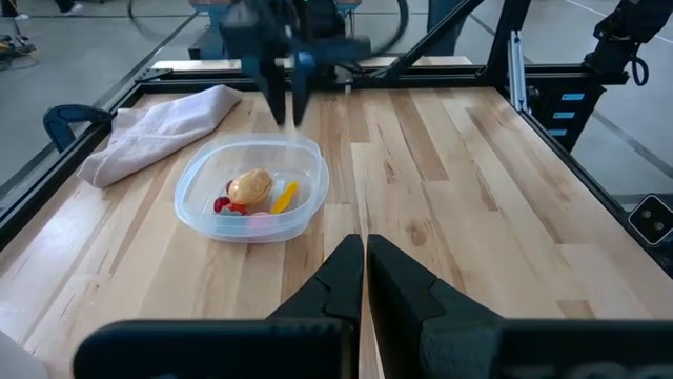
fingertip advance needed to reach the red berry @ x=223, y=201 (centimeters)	29.3
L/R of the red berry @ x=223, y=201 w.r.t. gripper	left
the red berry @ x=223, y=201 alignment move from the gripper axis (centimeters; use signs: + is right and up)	(-15.3, -9.8)
